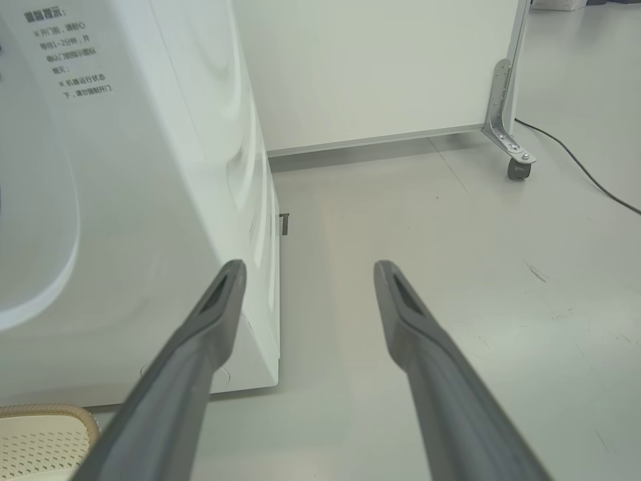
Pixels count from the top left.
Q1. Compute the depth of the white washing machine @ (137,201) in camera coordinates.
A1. 21.3 cm.

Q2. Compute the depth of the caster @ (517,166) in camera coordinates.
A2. 72.2 cm.

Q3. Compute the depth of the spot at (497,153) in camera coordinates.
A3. 83.8 cm.

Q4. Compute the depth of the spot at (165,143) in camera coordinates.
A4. 19.4 cm.

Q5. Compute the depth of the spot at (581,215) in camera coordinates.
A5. 63.0 cm.

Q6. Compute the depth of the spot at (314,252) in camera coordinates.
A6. 62.3 cm.

